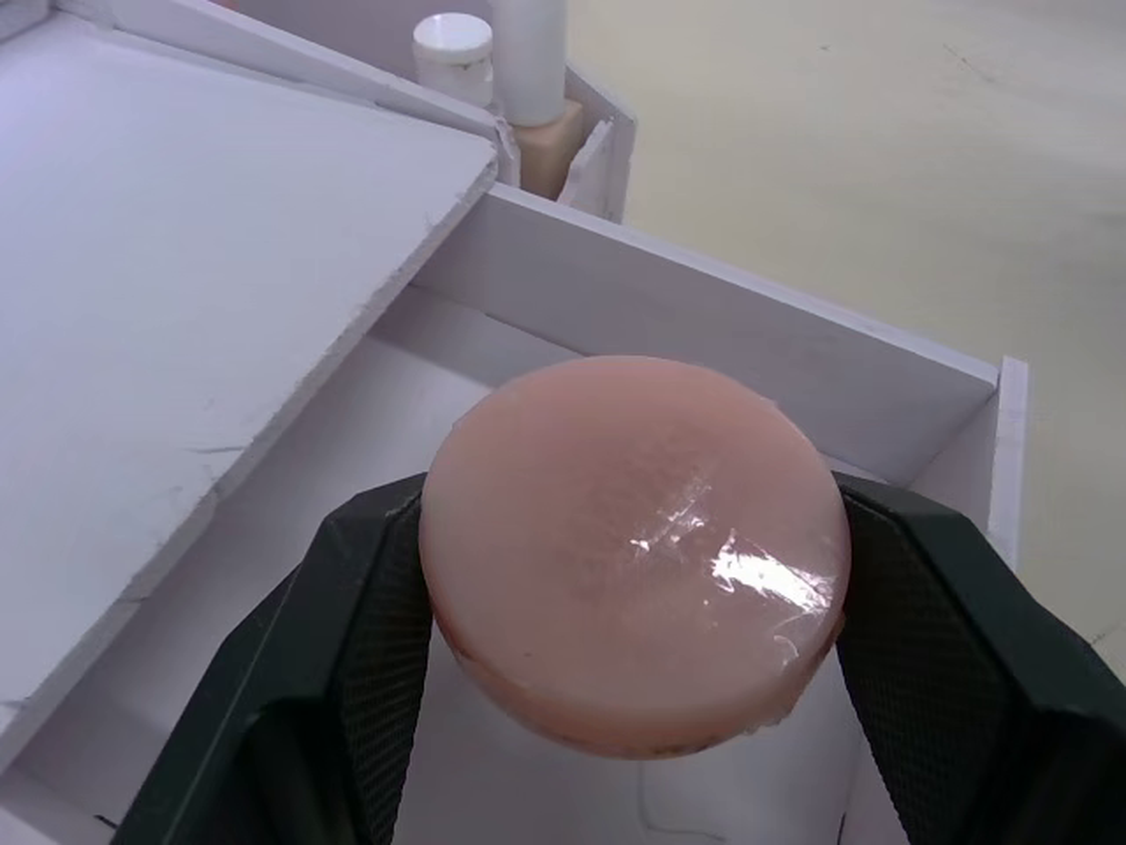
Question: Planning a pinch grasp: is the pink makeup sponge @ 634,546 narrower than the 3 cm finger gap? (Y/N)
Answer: N

